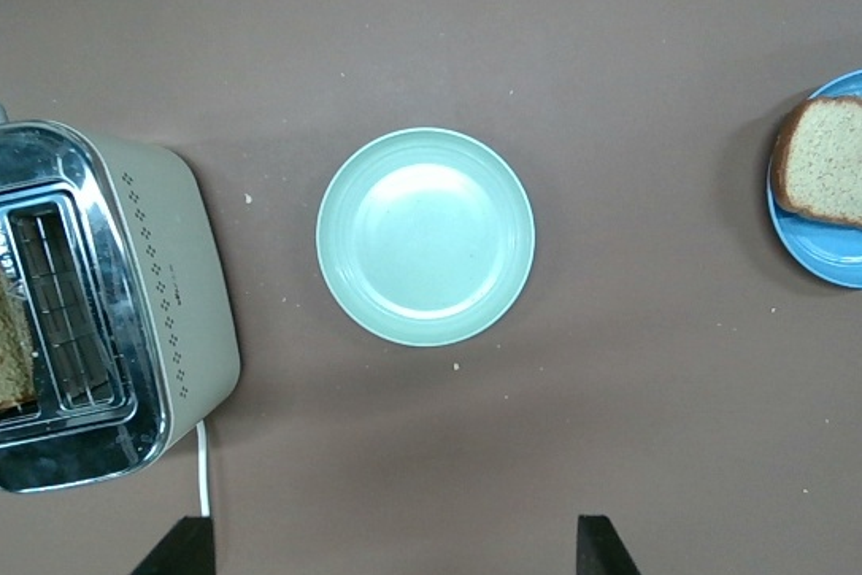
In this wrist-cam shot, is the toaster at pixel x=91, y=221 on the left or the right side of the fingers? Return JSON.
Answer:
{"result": "left"}
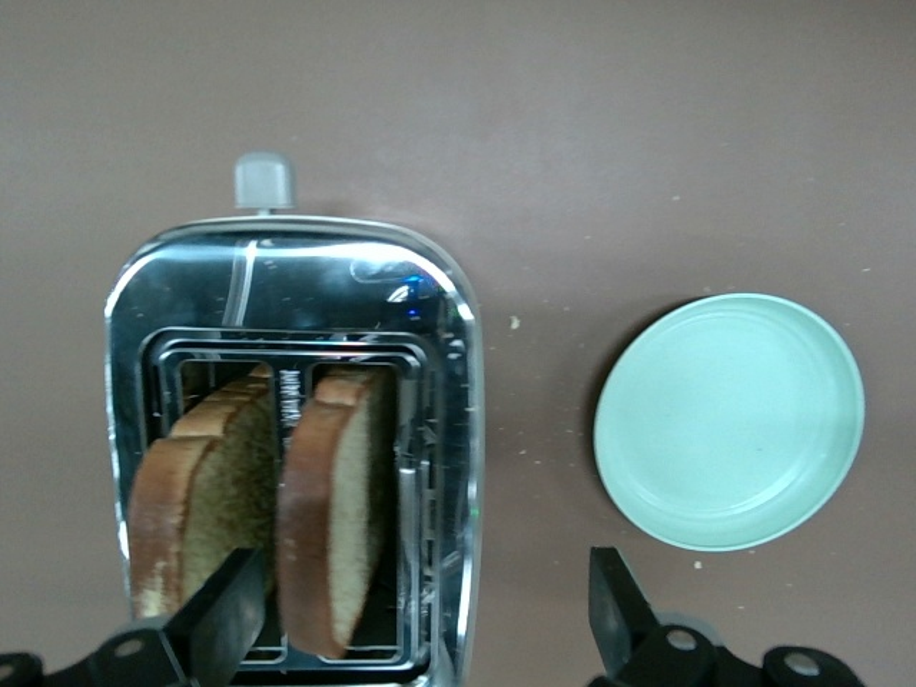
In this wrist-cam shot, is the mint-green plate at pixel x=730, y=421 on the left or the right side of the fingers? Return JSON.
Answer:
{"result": "right"}
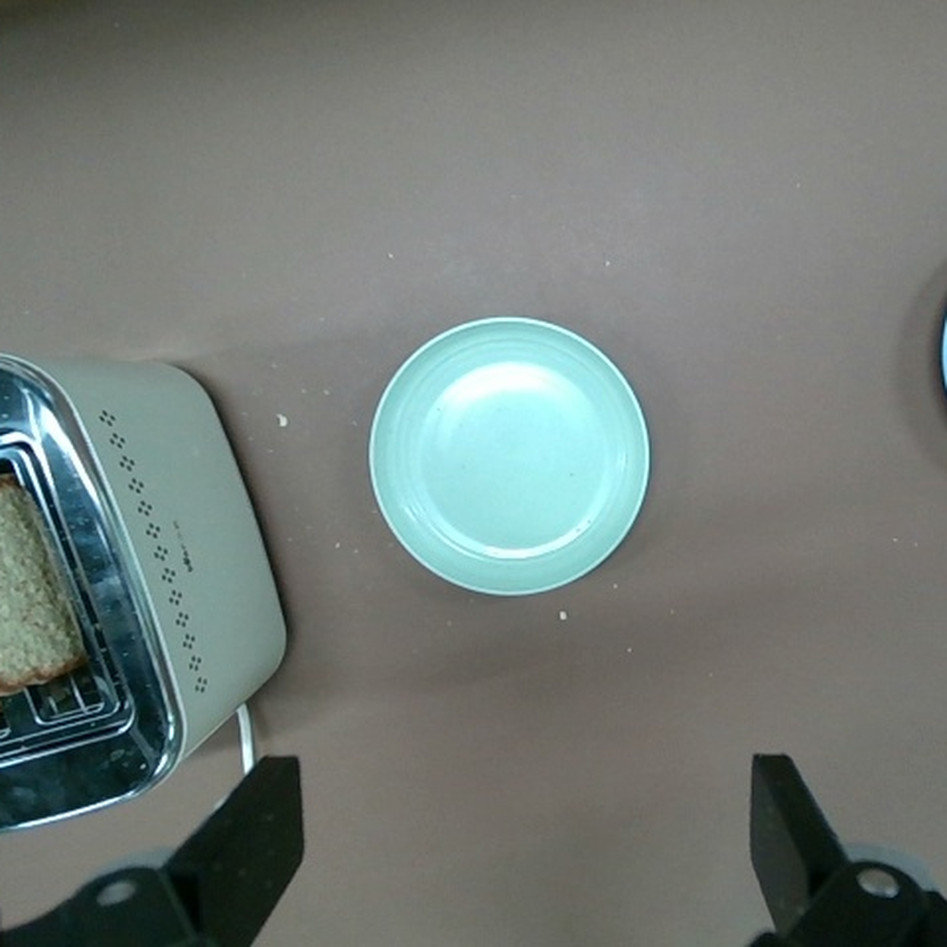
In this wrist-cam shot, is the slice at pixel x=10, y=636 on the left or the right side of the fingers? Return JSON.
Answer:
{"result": "left"}
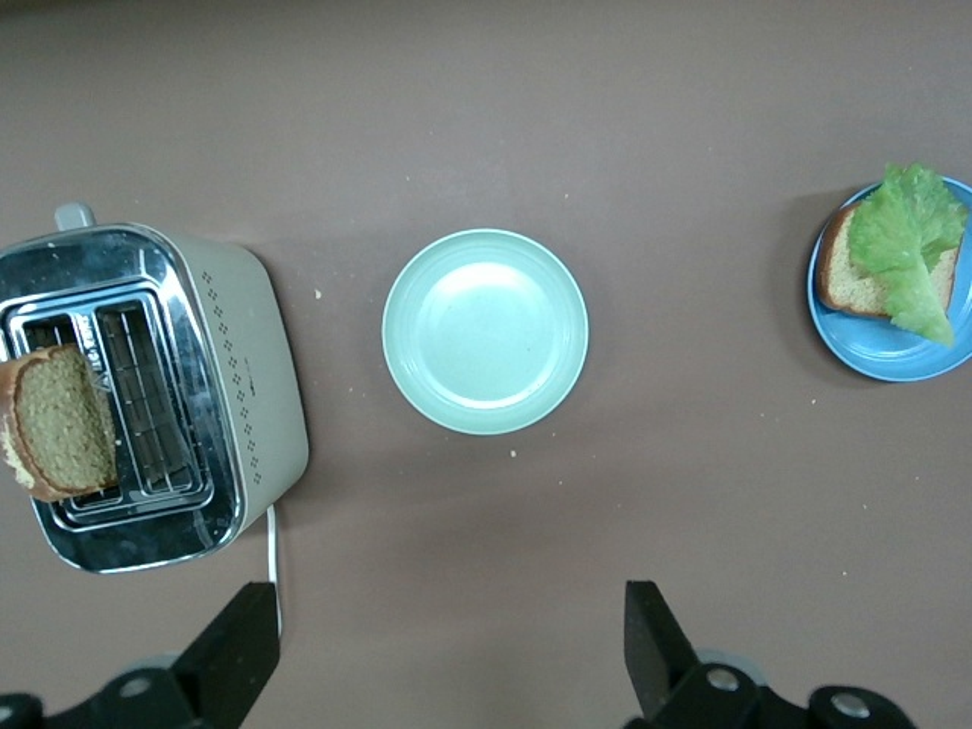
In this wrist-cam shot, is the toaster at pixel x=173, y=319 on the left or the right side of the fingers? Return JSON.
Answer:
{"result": "left"}
